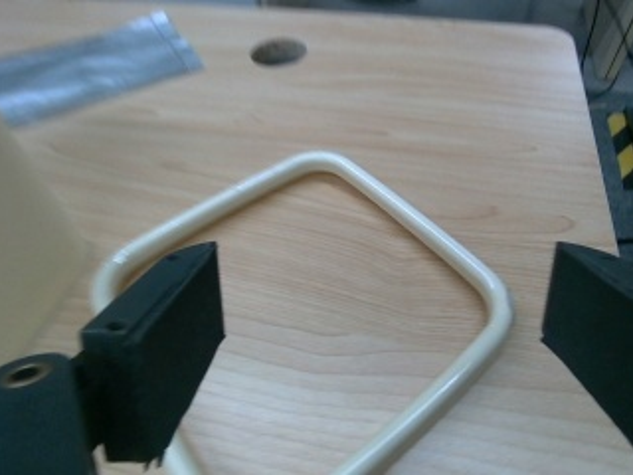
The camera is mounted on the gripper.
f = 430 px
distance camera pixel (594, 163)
0.259 m
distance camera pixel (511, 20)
1.586 m
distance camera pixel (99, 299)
0.208 m
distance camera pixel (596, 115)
1.206 m
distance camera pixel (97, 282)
0.214 m
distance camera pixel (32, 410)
0.056 m
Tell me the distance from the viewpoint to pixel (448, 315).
0.202 m
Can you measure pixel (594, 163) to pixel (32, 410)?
0.301 m
